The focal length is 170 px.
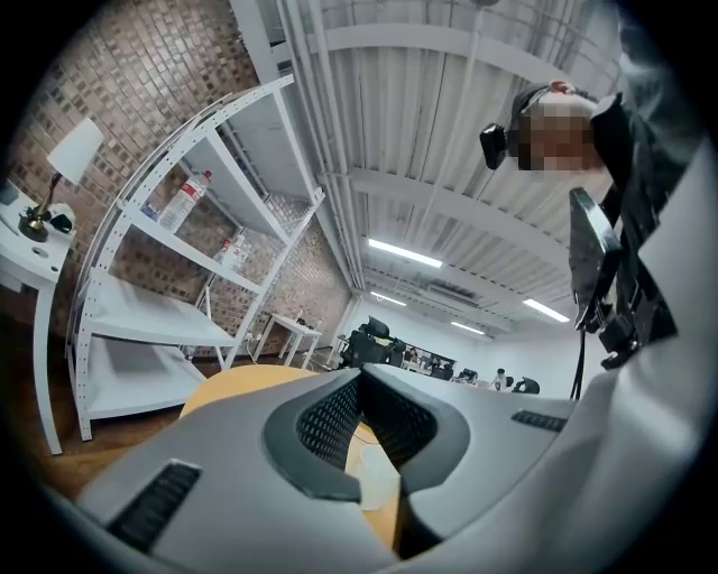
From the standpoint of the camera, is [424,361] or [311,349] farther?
[424,361]

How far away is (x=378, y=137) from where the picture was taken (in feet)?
4.88

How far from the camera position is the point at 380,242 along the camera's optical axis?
2.39 meters

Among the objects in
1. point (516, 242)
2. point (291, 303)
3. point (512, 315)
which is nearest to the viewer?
point (516, 242)

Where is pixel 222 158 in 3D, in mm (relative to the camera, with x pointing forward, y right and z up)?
(485, -578, 536)

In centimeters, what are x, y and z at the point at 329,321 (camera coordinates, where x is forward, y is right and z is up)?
(470.8, -90.5, -98.9)

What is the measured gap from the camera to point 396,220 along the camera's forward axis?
8.685 ft

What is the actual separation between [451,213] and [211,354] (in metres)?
3.07

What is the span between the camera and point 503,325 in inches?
147.27

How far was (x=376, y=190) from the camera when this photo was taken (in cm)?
186.8

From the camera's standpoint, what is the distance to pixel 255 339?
6.570 ft

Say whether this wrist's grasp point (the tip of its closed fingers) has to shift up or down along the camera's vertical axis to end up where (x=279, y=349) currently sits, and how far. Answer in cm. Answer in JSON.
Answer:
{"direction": "down", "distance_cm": 104.1}

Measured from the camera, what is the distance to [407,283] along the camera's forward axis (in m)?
4.42

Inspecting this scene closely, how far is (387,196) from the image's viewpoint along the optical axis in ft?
6.23

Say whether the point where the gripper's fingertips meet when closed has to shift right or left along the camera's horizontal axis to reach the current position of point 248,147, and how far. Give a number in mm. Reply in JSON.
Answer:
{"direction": "left", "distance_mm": 817}

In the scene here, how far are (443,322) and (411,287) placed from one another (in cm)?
132.2

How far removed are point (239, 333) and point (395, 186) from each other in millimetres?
2099

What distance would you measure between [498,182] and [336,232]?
259.5 cm

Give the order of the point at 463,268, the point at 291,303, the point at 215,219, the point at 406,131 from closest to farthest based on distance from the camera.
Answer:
the point at 215,219 < the point at 406,131 < the point at 291,303 < the point at 463,268

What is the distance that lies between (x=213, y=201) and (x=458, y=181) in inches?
92.53

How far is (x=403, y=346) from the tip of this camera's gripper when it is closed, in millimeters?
2143

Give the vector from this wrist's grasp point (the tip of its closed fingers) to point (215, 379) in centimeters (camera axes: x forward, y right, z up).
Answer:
(22.4, -39.3, -19.4)

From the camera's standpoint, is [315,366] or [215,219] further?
[315,366]

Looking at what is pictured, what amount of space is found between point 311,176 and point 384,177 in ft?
2.98

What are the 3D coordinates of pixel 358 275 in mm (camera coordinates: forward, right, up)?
(4400, -70, 297)

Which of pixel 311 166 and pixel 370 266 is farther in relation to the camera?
pixel 370 266

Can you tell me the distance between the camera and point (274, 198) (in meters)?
1.53
